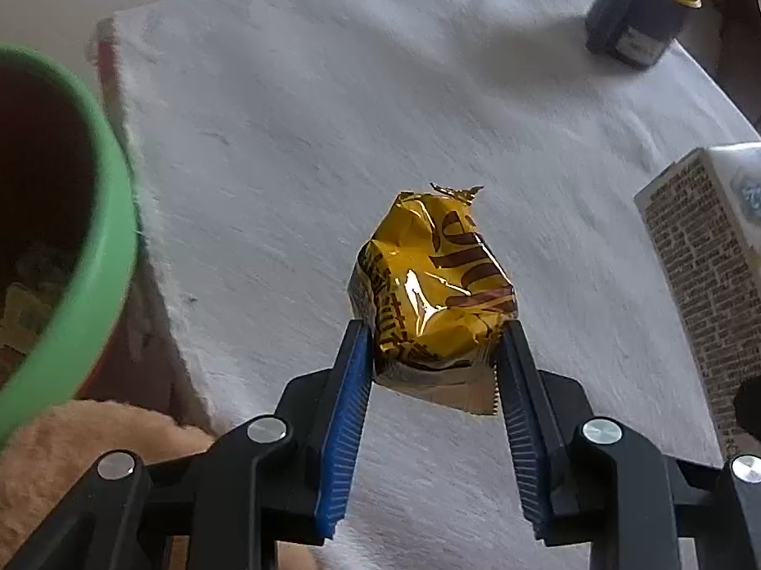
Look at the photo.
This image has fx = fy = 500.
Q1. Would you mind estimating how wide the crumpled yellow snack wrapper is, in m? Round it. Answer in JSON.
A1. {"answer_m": 0.04}

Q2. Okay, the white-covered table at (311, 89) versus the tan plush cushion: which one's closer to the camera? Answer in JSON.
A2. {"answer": "tan plush cushion"}

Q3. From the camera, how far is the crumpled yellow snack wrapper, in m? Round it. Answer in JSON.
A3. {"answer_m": 0.13}

